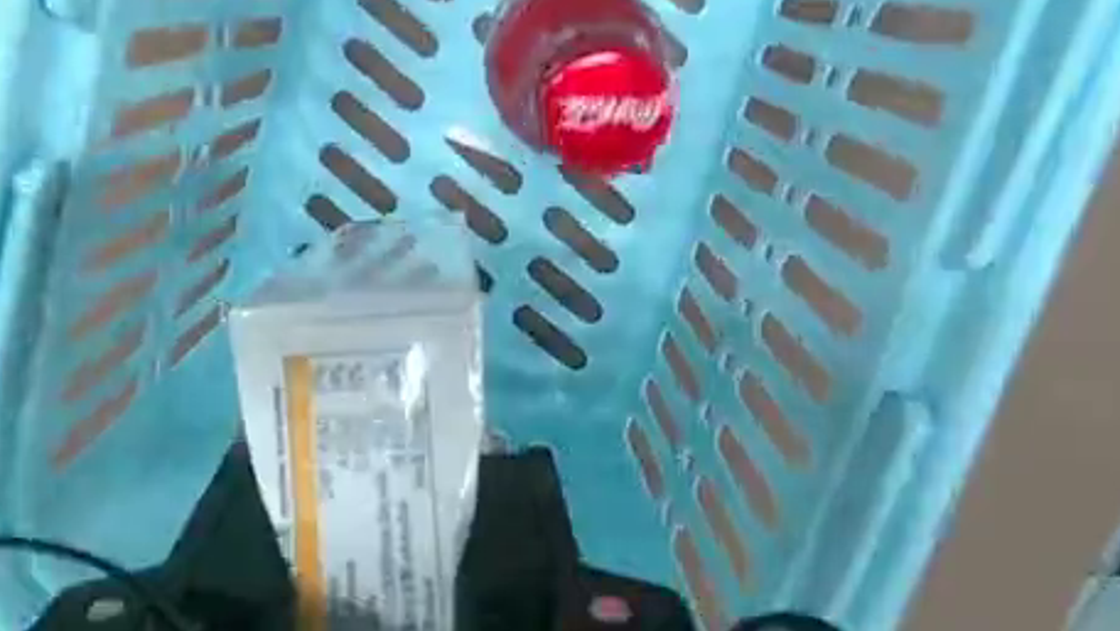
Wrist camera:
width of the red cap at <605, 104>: 27 millimetres.
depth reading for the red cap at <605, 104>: 190 millimetres.
